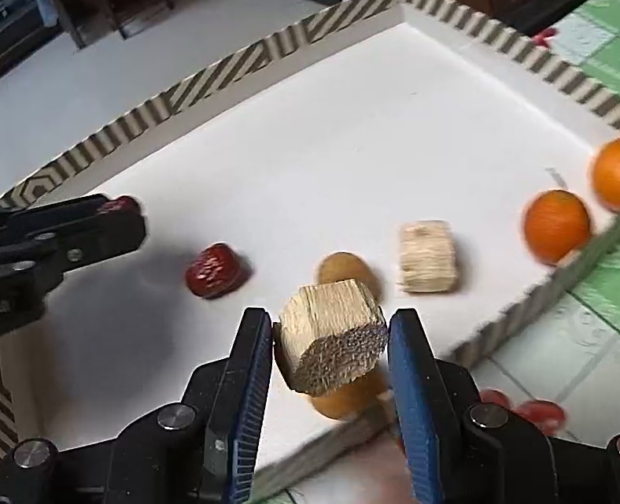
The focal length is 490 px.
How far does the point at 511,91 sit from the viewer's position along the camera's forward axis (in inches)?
10.02

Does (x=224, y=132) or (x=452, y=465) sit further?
(x=224, y=132)

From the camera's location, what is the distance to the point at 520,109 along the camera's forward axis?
0.248m

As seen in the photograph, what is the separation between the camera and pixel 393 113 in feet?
0.887

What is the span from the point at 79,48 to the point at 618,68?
3.617m

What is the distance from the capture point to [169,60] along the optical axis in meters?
2.308

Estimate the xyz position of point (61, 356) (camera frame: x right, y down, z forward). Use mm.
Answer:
(-131, 58, 230)

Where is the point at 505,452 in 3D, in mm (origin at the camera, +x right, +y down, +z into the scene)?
(31, 33, 69)

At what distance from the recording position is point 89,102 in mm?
2323

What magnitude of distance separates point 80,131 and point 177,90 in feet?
7.139

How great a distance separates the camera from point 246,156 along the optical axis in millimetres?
279

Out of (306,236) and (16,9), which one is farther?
(16,9)

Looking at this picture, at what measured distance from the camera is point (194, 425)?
0.080 m

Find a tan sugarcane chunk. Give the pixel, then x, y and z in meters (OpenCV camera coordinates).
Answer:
(333, 337), at (0.005, 0.020, 0.112)

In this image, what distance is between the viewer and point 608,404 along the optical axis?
0.503 feet

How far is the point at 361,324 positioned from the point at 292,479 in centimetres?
8.9

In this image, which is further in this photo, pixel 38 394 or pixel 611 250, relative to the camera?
pixel 38 394

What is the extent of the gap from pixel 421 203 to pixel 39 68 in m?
3.829
